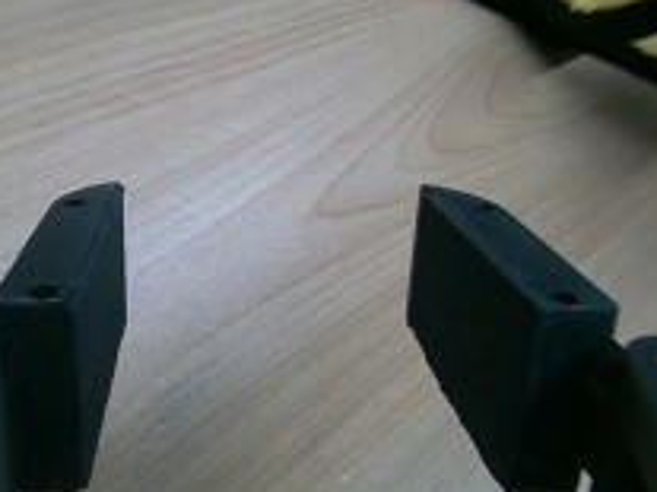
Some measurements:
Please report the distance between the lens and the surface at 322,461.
13.0 cm
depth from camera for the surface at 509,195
19.3 cm
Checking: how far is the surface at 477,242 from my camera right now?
8.6 cm
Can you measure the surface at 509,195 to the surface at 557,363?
12.3 cm
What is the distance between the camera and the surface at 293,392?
13.6 cm
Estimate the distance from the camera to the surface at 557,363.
7.5 cm
